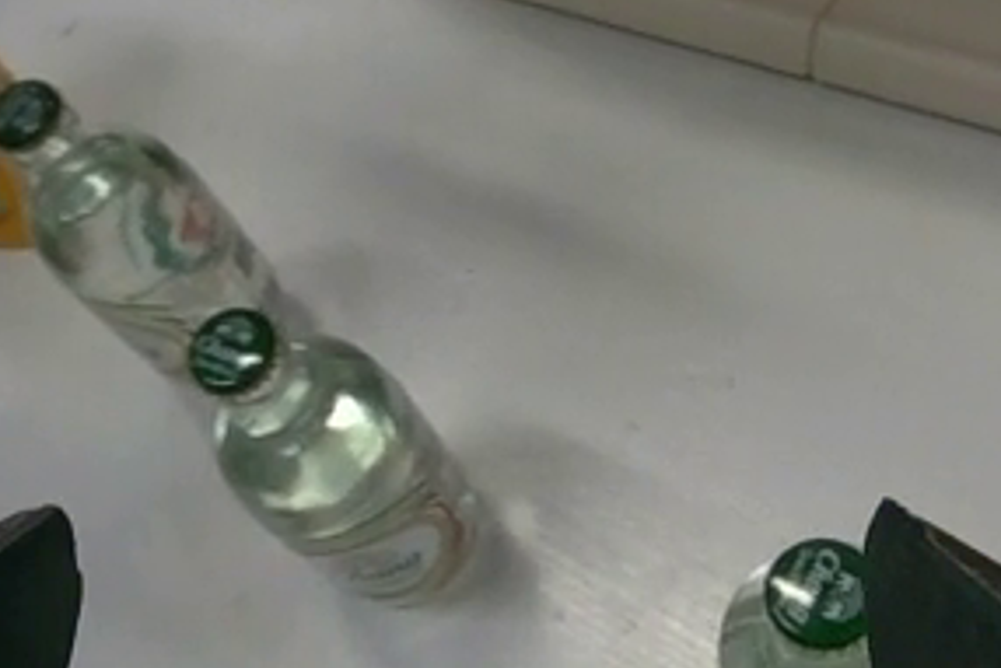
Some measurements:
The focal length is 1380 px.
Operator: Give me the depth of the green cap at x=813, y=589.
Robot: 12.6 inches
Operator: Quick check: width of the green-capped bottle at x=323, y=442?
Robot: 2.4 inches
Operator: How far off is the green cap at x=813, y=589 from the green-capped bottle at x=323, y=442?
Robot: 6.4 inches
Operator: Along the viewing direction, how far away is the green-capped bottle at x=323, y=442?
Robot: 16.4 inches
